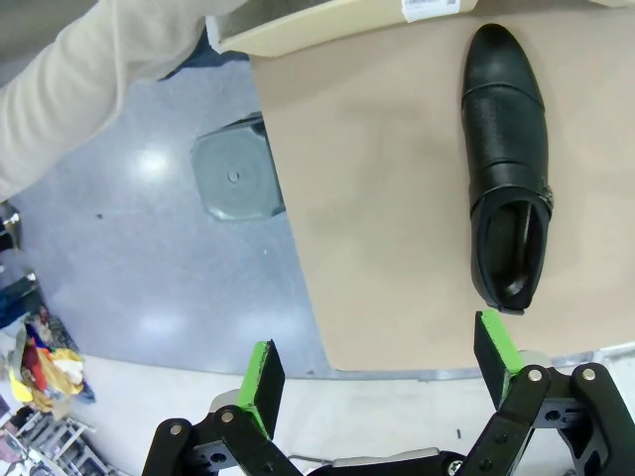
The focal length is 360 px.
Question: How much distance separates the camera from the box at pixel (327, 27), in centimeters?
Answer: around 28.1 centimeters

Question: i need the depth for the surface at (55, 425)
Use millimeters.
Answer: around 3167 millimeters

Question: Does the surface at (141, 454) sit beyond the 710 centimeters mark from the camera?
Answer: no

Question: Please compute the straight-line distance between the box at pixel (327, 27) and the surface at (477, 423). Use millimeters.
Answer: around 1956 millimeters

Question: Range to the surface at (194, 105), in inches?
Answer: around 54.5 inches

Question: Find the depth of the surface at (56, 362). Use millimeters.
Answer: around 2456 millimeters

